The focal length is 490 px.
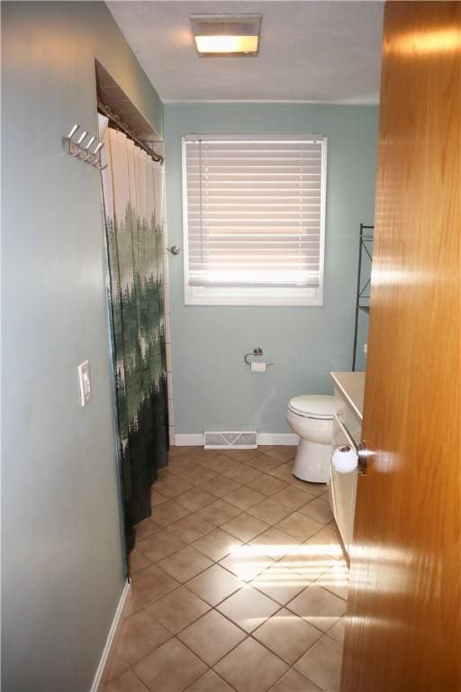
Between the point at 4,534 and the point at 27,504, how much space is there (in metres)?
0.12

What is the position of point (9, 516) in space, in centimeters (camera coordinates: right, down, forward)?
(-46, 36, 102)

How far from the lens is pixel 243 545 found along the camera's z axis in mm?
2477

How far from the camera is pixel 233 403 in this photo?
11.8 feet

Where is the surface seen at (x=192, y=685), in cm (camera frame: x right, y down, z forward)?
(-13, 118, 171)

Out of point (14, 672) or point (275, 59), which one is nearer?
point (14, 672)

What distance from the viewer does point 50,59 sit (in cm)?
126

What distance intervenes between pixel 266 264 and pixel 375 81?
1.26 metres

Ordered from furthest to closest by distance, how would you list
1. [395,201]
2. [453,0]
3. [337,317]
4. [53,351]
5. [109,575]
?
[337,317]
[109,575]
[53,351]
[395,201]
[453,0]

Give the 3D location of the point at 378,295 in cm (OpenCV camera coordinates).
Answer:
(33, -11, 110)

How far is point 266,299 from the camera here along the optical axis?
3.46 metres

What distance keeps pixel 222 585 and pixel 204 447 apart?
1.45 m

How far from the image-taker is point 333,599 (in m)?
2.12

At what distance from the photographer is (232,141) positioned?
10.7 ft

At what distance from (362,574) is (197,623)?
3.51 feet

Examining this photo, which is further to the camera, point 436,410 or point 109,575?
point 109,575

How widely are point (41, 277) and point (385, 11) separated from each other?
0.98 meters

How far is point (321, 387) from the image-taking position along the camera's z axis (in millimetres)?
3584

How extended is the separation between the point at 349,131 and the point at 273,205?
0.70 meters

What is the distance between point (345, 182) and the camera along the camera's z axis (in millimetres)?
3328

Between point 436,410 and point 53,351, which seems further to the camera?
point 53,351

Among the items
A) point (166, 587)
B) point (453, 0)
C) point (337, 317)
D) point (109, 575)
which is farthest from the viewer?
point (337, 317)

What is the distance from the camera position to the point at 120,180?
7.06ft
